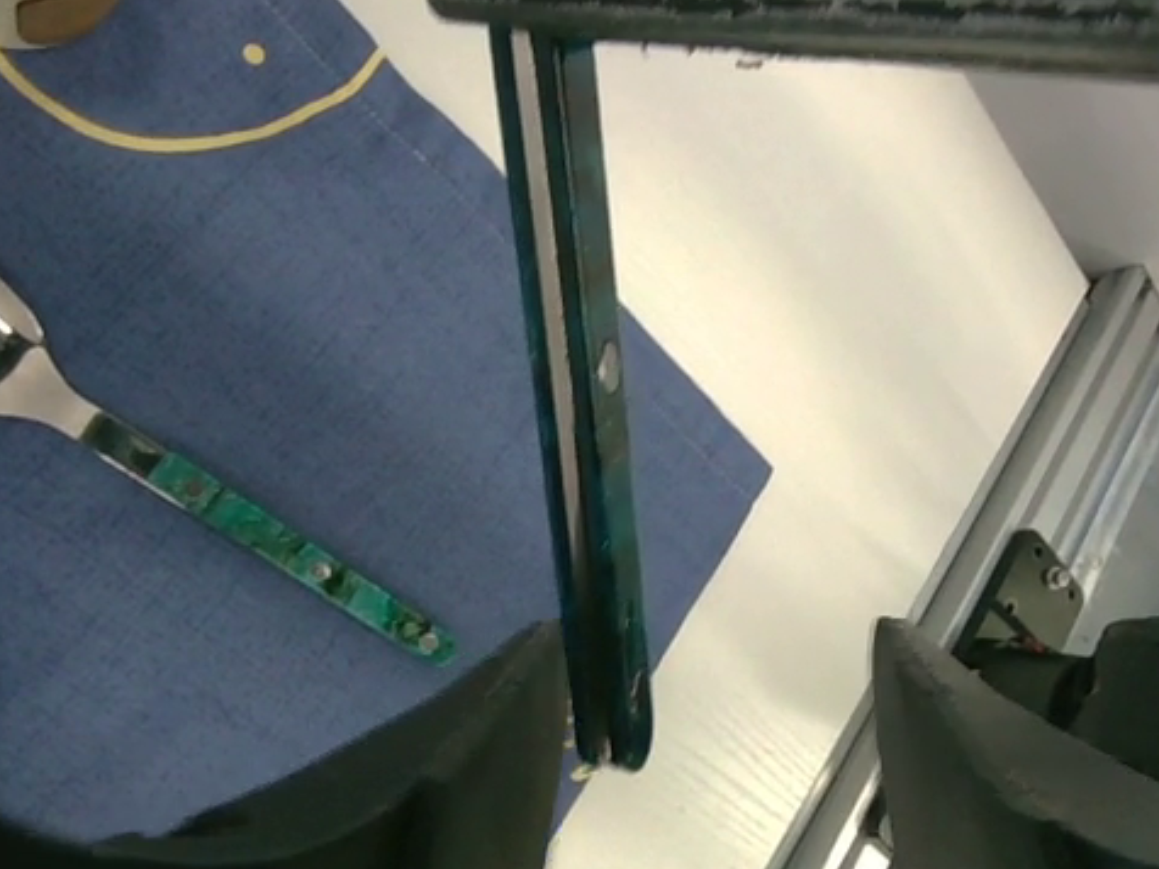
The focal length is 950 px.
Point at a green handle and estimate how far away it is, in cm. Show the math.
Location: (188, 485)
Opposite edges: (89, 423), (452, 655)
Size in the image = √((452 - 89)² + (655 - 423)²) = 431 px
Actual size ≈ 13.5 cm
Distance = focal length · actual size / size in the image = 950 · 13.5 / 431 = 29.8 cm
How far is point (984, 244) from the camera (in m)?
0.54
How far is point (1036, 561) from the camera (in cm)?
54.4
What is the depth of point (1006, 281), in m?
0.55
